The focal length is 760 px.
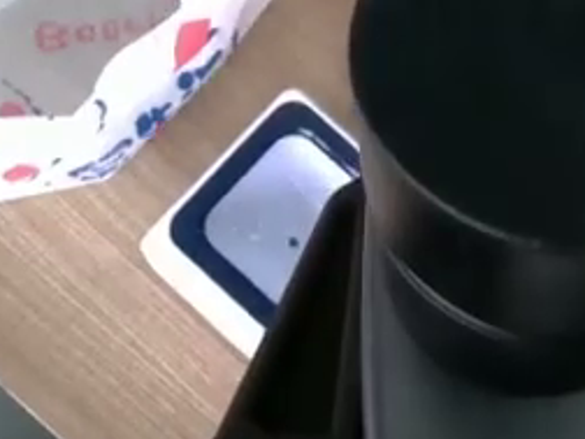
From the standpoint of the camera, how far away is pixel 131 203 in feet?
1.42

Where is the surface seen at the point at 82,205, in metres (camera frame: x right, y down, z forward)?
(-0.109, -0.007, 0.434)

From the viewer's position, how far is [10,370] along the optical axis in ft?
1.37

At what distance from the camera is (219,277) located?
36.3 cm

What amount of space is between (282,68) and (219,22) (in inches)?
4.98

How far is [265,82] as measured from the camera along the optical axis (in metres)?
0.44

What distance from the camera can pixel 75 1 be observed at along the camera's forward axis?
454 mm

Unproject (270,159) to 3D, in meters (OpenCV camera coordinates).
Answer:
(-0.009, -0.029, 0.368)

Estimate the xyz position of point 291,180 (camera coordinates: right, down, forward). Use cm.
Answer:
(0.1, -1.9, 36.6)

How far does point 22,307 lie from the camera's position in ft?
1.39

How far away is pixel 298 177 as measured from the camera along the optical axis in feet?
1.20

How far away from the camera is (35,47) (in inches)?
17.69

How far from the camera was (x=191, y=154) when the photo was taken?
0.44 metres
